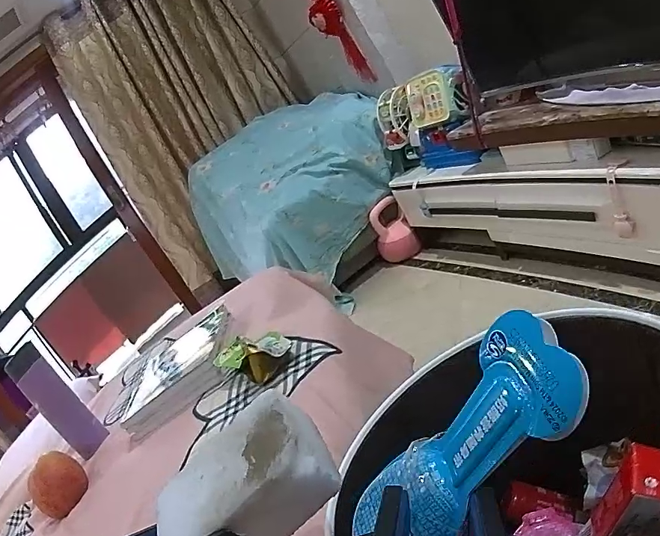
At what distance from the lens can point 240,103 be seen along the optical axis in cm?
258.0

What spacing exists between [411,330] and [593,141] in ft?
2.48

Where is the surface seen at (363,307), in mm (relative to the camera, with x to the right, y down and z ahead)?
(124, 147, 1708)

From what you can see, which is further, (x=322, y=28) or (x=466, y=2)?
(x=322, y=28)

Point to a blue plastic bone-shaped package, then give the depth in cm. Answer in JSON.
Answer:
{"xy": [484, 421], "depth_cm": 10.5}

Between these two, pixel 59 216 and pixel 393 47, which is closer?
pixel 393 47

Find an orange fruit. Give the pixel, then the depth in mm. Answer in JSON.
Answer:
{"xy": [59, 485], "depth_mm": 486}

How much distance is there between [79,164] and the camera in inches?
141.79

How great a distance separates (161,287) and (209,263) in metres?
1.52

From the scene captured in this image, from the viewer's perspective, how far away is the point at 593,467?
0.744ft

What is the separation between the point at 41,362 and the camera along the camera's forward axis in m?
0.58

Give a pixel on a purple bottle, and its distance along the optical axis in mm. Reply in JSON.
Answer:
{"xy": [57, 403], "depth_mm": 581}

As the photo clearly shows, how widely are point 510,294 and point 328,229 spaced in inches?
30.77

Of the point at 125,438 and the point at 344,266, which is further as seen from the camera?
the point at 344,266

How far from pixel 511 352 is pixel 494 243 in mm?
1457

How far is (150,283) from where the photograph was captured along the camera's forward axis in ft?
12.68

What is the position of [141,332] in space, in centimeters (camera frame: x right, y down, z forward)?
(-169.8, 47.7, 387.2)

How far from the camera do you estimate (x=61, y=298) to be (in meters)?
3.58

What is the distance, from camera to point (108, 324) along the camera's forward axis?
3.75 m

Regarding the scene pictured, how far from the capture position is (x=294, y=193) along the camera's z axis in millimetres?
1783

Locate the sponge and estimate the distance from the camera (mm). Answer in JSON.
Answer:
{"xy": [248, 466], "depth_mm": 148}
